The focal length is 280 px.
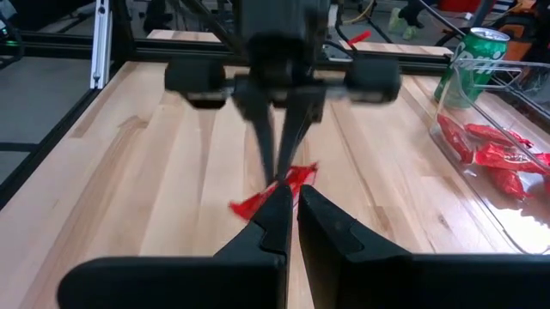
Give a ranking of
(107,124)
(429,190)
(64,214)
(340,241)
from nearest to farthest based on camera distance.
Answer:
1. (340,241)
2. (64,214)
3. (429,190)
4. (107,124)

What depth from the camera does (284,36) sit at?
0.182 meters

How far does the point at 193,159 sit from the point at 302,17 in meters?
0.224

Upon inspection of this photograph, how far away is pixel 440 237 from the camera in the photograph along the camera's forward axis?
0.283 metres

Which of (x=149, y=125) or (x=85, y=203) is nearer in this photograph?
(x=85, y=203)

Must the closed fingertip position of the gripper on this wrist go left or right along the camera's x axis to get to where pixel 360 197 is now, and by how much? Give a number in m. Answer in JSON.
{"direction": "right", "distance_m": 0.086}

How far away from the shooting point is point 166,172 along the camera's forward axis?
32.1 cm

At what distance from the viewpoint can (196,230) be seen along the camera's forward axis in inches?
10.54

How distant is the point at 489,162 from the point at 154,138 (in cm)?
42.4

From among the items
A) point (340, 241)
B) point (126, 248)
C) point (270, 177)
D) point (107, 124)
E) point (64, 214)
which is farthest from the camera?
point (107, 124)

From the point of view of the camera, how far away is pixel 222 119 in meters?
0.413

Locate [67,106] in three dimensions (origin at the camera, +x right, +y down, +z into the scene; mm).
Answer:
(-310, -69, 416)

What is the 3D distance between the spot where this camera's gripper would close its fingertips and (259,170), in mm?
230

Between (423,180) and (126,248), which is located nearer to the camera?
(126,248)

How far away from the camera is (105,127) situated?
37.7 centimetres

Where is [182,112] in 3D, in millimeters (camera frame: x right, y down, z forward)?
(-137, -60, 419)

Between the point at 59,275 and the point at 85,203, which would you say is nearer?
the point at 59,275

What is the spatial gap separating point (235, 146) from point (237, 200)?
91 millimetres

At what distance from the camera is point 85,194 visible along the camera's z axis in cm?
28.9

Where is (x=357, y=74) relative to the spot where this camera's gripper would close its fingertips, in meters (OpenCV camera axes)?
(0.052, -0.077, 0.100)

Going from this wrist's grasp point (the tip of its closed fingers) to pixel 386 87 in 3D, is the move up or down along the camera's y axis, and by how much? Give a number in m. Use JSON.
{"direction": "up", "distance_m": 0.067}

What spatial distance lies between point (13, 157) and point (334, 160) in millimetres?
381

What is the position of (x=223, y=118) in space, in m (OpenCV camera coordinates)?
(-0.075, -0.050, 0.413)

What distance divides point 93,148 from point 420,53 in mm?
716

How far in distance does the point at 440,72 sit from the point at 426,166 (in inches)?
13.07

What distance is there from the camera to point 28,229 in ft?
0.833

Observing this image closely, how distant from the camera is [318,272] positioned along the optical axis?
0.255ft
